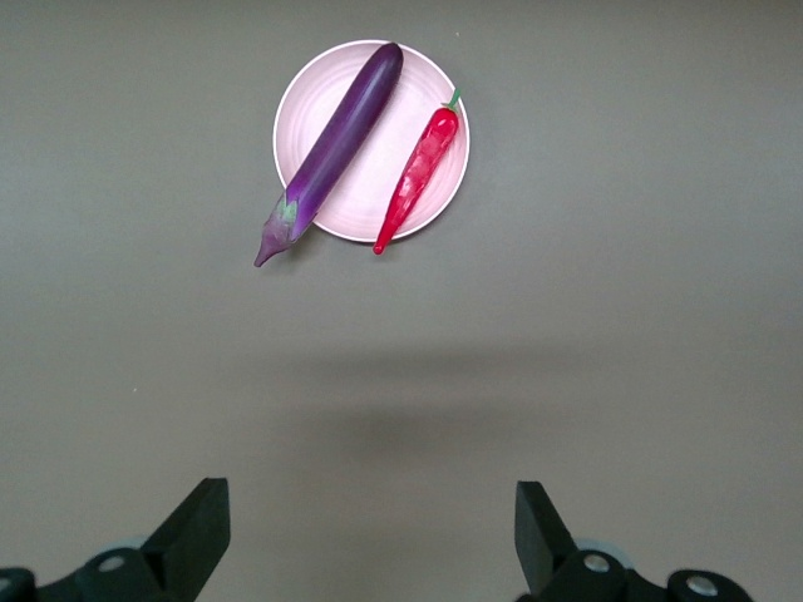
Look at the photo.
Query: By how much should the gripper move forward to bring its tips level with the eggplant? (in cm) Leave out the unit.
Result: 32.0
Query: Going by the picture from the wrist, should the gripper shift up or shift down to point at the eggplant?
Result: up
Query: Is the eggplant located at the right of the gripper, in this picture? (yes/no)
Result: no
